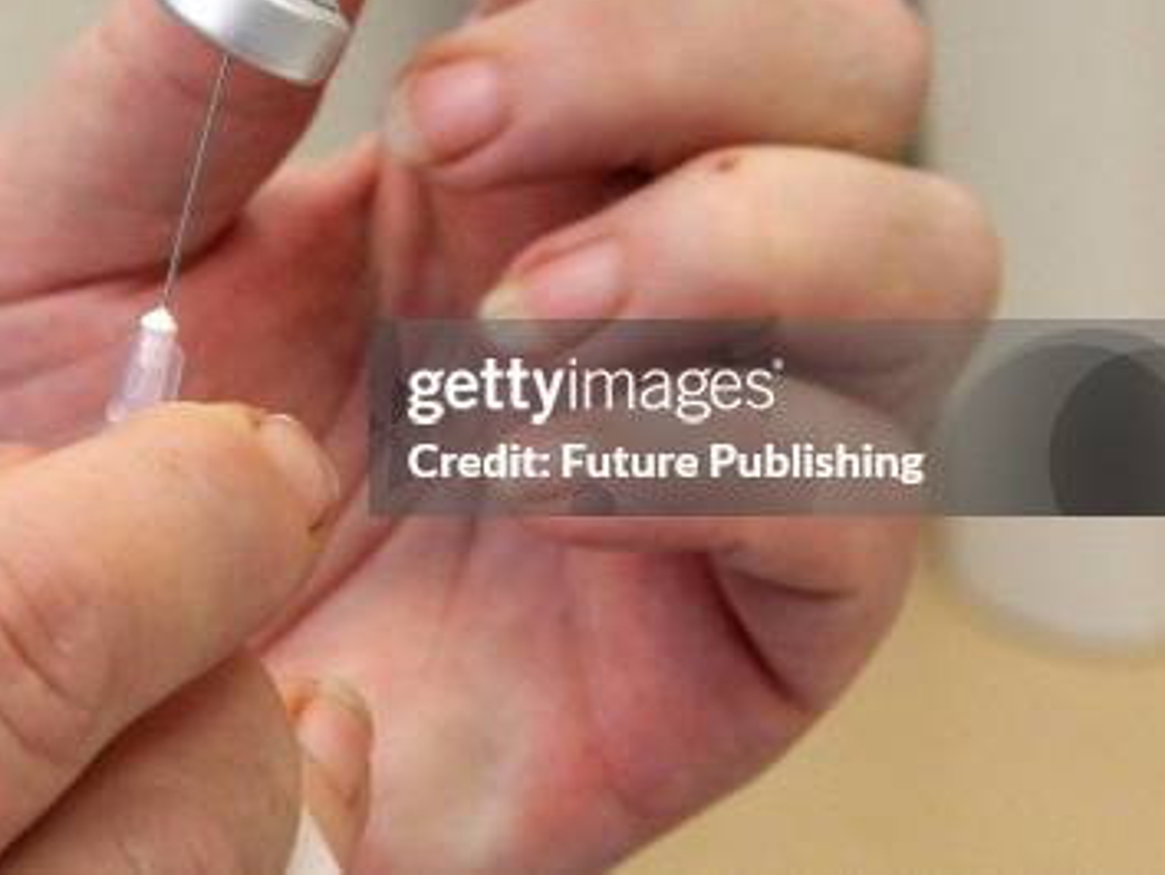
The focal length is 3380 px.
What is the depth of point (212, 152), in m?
0.270
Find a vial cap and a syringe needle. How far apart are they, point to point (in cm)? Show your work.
Vial cap: at (251, 8), depth ~ 23.1 cm
Syringe needle: at (192, 182), depth ~ 26.9 cm
Difference across the image ~ 1.3 cm
Depth difference = 26.9 - 23.1 = 3.8 cm
Total distance = sqrt(difference across the image**2 + depth difference**2) = sqrt(1.3**2 + 3.8**2) = 4.0 cm
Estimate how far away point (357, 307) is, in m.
0.287
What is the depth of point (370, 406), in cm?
28.4
